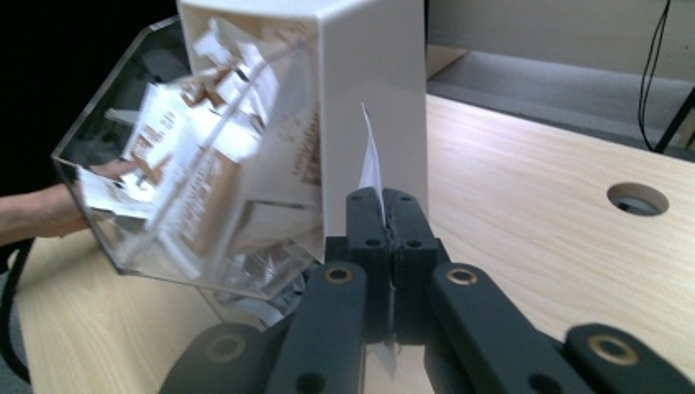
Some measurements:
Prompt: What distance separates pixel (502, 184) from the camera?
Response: Around 16.1 in.

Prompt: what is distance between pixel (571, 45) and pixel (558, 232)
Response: Around 56.7 in.

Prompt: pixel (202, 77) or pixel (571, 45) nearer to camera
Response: Pixel (202, 77).

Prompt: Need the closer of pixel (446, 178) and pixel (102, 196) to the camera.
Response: Pixel (102, 196).

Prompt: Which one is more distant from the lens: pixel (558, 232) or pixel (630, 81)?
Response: Pixel (630, 81).

